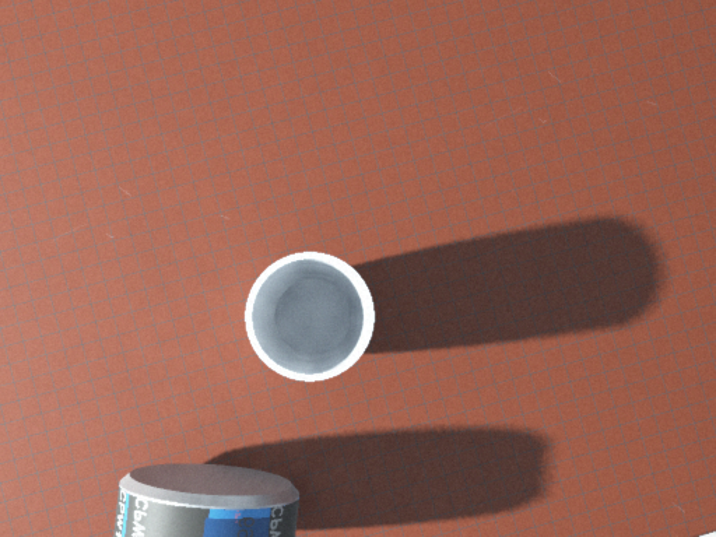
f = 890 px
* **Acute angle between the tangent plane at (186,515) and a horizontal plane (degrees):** 7
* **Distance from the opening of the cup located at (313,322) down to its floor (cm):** 7.3
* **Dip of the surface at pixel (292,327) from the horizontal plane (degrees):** 0
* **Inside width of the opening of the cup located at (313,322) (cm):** 5.1
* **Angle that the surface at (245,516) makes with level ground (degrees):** 29
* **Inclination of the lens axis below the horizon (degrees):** 86
